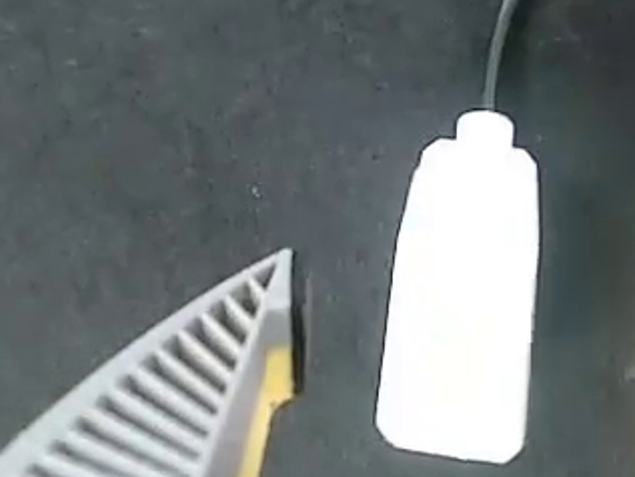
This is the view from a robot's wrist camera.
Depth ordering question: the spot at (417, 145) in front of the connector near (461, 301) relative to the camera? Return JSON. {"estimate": false}
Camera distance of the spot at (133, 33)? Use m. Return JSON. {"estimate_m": 0.184}
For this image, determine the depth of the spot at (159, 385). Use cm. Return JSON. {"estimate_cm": 10.3}
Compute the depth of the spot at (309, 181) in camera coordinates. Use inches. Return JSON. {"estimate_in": 7.0}
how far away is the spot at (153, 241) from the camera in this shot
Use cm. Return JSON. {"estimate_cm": 18.8}
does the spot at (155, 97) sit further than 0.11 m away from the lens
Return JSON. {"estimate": true}
